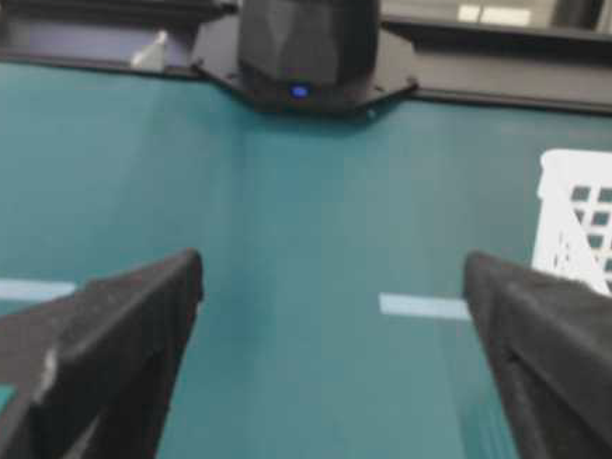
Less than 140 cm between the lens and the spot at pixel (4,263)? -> Yes
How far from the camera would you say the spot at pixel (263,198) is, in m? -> About 0.677 m
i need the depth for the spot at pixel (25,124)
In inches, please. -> About 29.0 in
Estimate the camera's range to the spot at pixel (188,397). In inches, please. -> About 19.9 in
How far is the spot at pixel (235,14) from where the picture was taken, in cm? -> About 92.9 cm
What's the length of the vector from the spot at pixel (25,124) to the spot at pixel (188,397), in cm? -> About 33.3 cm
